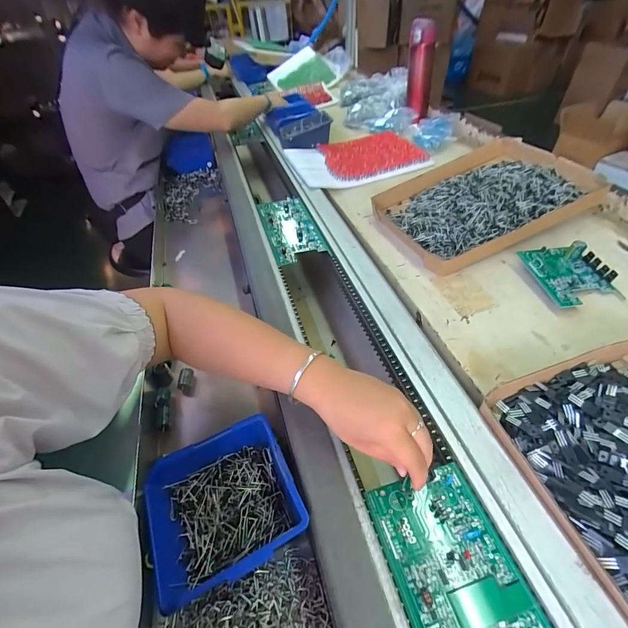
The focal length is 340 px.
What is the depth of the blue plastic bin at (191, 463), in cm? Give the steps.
Edges: (150, 545), (293, 478)
Actual size ≈ 14.9 cm
Size in the image = √((293 − 150)² + (545 − 478)²) = 158 px
Distance from the camera = focal length × actual size ÷ size in the image = 340 × 14.9 ÷ 158 = 32.1 cm
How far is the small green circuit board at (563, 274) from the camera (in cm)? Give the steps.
Edges: (517, 253), (621, 296)
Actual size ≈ 15.6 cm
Size in the image = √((621 − 517)² + (296 − 253)²) = 113 px
Distance from the camera = focal length × actual size ÷ size in the image = 340 × 15.6 ÷ 113 = 46.9 cm
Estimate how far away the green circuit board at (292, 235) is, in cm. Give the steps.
Edges: (272, 201), (295, 262)
Actual size ≈ 12.4 cm
Size in the image = √((295 − 272)² + (262 − 201)²) = 65 px
Distance from the camera = focal length × actual size ÷ size in the image = 340 × 12.4 ÷ 65 = 64.9 cm
